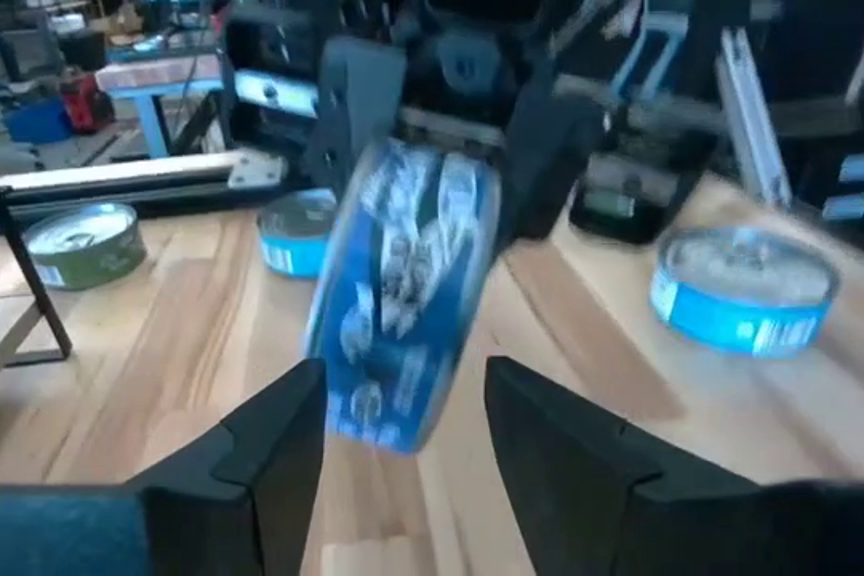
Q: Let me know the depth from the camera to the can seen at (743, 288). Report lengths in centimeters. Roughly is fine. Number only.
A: 27
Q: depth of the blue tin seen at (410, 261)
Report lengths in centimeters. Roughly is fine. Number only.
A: 12
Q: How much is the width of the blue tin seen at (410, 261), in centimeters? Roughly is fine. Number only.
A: 4
